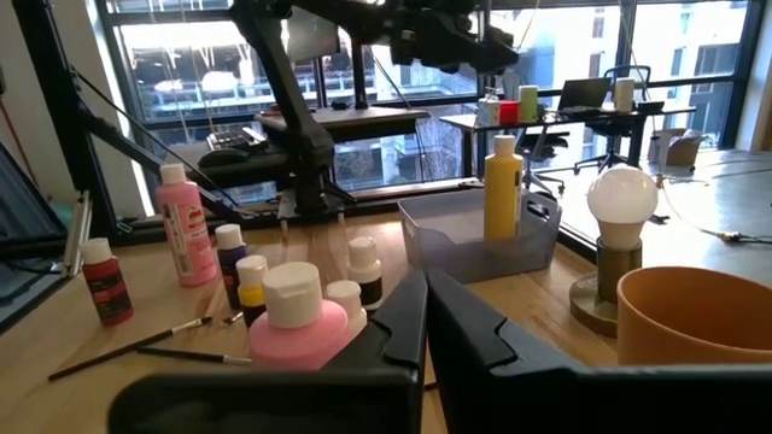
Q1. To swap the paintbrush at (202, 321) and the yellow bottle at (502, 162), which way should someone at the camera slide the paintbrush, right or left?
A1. Right.

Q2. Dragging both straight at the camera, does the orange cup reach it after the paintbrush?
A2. No.

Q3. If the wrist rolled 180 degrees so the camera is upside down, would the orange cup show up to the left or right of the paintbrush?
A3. Left.

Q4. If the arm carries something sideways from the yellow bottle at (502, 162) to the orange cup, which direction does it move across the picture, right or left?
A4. Right.

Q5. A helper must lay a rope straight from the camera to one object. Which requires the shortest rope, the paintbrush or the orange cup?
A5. The orange cup.

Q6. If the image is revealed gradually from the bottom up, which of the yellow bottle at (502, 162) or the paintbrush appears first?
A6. The paintbrush.

